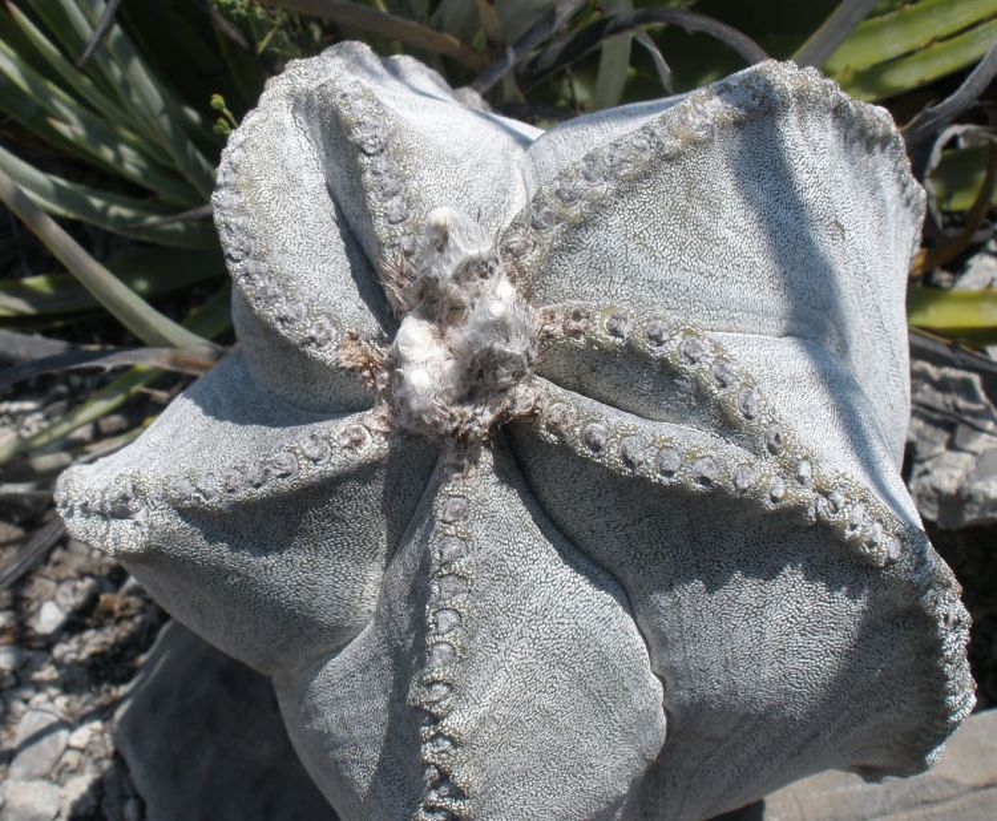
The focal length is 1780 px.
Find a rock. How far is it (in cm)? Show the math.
Pixel: (37, 744)
Opposite edges: (23, 780), (51, 712)
Size in the image = sqrt((51 - 23)**2 + (780 - 712)**2) = 74 px
Actual size ~ 2.3 cm
Depth = focal length * actual size / size in the image = 1780 * 2.3 / 74 = 55.3 cm
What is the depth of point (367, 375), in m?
0.396
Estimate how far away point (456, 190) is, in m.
0.411
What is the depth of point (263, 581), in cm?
41.4
